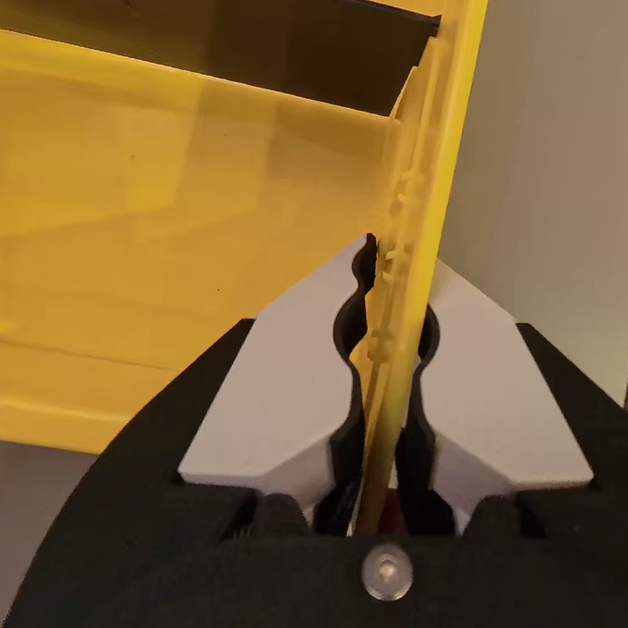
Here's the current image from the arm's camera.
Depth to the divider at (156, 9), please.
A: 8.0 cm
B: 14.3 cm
B: 14.3 cm
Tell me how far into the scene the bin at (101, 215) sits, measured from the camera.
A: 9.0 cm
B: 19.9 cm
B: 19.9 cm
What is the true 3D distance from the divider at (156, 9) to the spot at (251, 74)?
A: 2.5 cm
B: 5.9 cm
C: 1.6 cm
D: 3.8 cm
D: 3.8 cm
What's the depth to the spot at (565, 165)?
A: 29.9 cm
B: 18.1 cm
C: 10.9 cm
B: 18.1 cm
